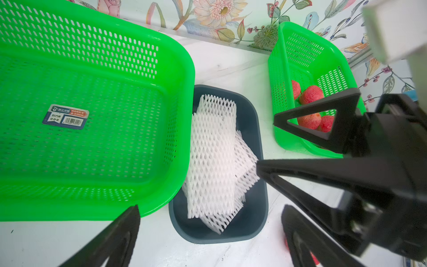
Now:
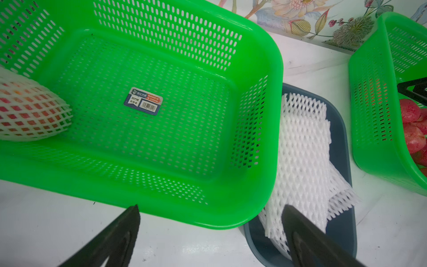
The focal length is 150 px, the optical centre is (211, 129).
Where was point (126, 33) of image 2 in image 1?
[38, 49]
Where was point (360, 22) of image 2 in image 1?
[270, 29]
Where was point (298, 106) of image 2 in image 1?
[212, 105]
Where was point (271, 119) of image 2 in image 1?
[185, 117]
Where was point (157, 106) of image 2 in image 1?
[82, 120]
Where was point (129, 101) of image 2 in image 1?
[49, 119]
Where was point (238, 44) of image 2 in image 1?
[157, 55]
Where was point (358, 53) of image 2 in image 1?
[271, 54]
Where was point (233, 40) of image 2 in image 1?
[152, 51]
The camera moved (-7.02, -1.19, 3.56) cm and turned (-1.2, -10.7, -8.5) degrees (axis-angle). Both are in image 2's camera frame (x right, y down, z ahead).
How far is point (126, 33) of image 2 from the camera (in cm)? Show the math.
In image 1: (38, 49)
Lens distortion: small, but non-square pixels can throw off triangulation
Estimated depth: about 26.5 cm
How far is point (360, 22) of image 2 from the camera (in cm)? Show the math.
In image 1: (270, 29)
Lens distortion: small, but non-square pixels can throw off triangulation
Estimated depth: about 37.8 cm
